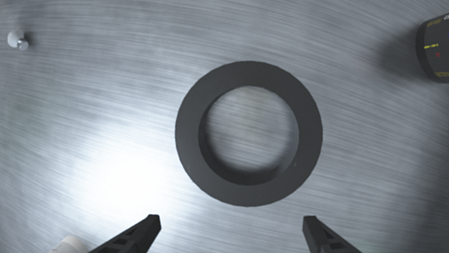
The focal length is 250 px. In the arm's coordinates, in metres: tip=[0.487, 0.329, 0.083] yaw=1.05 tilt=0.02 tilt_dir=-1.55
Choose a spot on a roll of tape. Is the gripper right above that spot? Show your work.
Roll of tape: pixel (227, 180)
Going straight down, the gripper lands at: (240, 166)
Gap right in the image ≈ -0.009 m
Gap up in the image ≈ -0.005 m
Image right, in the arm's axes = (cos(yaw), sin(yaw)) = (cos(1.05), sin(1.05)) = (0.498, 0.867)
Image up, in the arm's axes = (-sin(yaw), cos(yaw)) = (-0.867, 0.498)
Move = gap right × image right + gap up × image up = -0.009 × (0.498, 0.867) + (-0.005) × (-0.867, 0.498) = (0.000, -0.010) m
Goal = tip + move = (0.487, 0.329) + (0.000, -0.010) = (0.487, 0.319) m
Length of the move = √(0.000² + (-0.010)²) = 0.010 m
Lined up (within 0.02 m)? 0.010 < 0.02, so yes
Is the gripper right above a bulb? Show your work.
Bulb: pixel (17, 39)
Going straight down, the gripper lands at: (240, 166)
Gap right in the image ≈ -0.252 m
Gap up in the image ≈ 0.145 m
Image right, in the arm's axes = (cos(yaw), sin(yaw)) = (cos(1.05), sin(1.05)) = (0.498, 0.867)
Image up, in the arm's axes = (-sin(yaw), cos(yaw)) = (-0.867, 0.498)
Move = gap right × image right + gap up × image up = -0.252 × (0.498, 0.867) + 0.145 × (-0.867, 0.498) = (-0.251, -0.146) m
Goal = tip + move = (0.487, 0.329) + (-0.251, -0.146) = (0.236, 0.183) m
Length of the move = √((-0.251)² + (-0.146)²) = 0.290 m
Lined up (within 0.02 m)? 0.290 ≥ 0.02, so no
